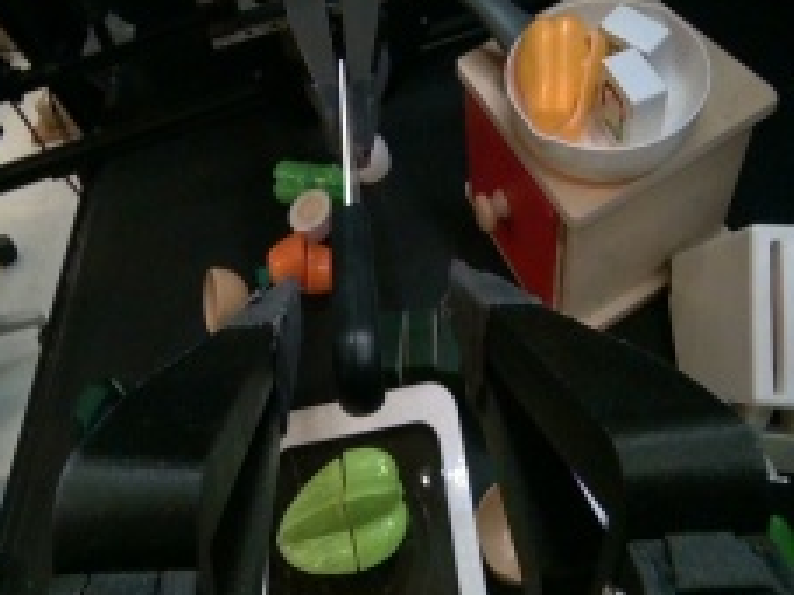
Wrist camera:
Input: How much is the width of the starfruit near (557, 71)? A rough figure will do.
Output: 5 cm
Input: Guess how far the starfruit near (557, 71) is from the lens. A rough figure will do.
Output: 31 cm
